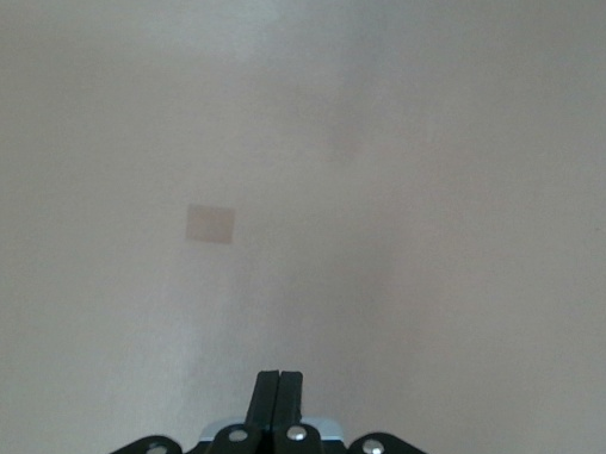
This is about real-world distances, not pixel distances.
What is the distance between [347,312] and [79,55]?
0.234 meters

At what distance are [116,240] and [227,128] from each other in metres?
0.102

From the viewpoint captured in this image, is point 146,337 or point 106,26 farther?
point 146,337

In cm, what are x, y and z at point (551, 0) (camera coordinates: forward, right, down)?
(27.9, 15.3, -13.9)

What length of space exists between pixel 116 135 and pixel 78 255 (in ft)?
0.271

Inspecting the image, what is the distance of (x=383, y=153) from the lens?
0.966 ft

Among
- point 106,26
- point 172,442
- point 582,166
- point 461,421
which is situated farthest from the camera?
point 461,421

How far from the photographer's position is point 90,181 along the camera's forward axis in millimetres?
291

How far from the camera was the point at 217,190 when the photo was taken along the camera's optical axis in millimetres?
296

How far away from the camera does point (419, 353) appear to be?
32.4 centimetres

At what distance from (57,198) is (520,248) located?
30.5 centimetres

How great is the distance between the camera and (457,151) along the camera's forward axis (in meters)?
0.296

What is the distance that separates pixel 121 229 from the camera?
29.8 cm

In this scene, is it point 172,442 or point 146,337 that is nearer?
point 172,442

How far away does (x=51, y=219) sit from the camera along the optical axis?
0.968ft

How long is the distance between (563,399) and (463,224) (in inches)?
6.20

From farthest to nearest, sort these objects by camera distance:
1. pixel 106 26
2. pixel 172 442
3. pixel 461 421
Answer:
pixel 461 421 → pixel 106 26 → pixel 172 442

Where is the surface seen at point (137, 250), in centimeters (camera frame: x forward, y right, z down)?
(30.2, -10.7, 1.6)

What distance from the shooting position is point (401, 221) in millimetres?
304

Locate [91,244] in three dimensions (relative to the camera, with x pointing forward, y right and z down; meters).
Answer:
(0.299, -0.137, 0.012)

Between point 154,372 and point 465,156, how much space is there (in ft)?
0.835

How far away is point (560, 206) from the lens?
0.306m

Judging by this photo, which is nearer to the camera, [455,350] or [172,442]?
[172,442]
